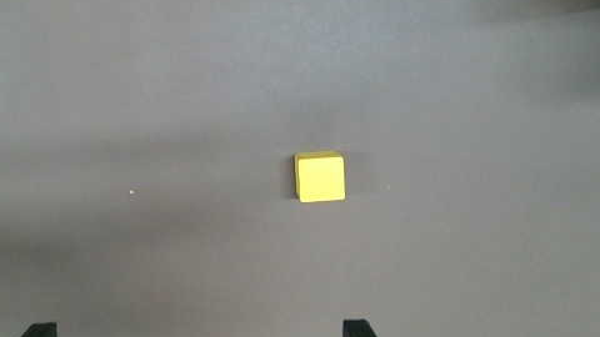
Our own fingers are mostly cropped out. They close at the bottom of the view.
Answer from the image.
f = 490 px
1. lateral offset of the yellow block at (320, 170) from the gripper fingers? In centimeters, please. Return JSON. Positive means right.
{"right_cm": 11.0}
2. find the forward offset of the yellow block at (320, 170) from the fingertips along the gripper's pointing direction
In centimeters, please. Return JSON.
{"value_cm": 36.8}
